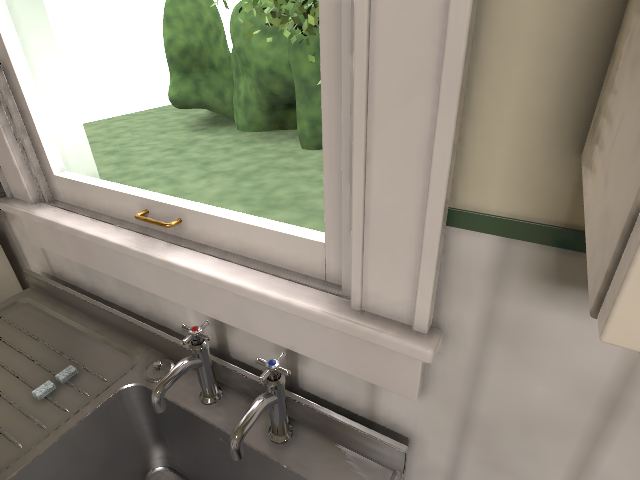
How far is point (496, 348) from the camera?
52.6cm

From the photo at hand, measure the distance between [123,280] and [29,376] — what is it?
0.968 ft

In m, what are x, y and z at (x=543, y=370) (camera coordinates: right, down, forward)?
(0.291, 0.170, 0.505)

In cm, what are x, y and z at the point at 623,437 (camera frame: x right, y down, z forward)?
(38.4, 25.0, 49.0)

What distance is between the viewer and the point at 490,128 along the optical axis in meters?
0.411

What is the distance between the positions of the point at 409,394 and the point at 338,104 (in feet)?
1.491

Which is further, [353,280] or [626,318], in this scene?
[353,280]

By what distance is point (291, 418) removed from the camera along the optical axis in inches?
30.36

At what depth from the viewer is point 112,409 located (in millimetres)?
844

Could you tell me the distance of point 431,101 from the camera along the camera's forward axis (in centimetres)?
41.0

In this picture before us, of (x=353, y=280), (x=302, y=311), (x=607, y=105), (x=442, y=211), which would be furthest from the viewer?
(x=302, y=311)

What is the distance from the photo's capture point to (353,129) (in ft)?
1.519

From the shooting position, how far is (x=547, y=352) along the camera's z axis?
49.1cm

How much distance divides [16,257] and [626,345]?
160.8 cm

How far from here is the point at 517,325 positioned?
495 millimetres

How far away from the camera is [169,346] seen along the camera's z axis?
2.964 feet

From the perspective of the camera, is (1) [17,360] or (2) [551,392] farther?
(1) [17,360]

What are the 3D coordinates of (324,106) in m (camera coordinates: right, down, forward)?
(0.006, -0.178, 0.518)

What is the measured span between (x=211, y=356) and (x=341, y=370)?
320 millimetres

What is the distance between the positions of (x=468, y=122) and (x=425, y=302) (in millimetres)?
232

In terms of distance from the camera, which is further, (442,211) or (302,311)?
(302,311)

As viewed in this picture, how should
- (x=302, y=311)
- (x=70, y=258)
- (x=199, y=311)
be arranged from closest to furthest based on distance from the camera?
(x=302, y=311)
(x=199, y=311)
(x=70, y=258)

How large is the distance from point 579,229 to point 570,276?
5.9 centimetres
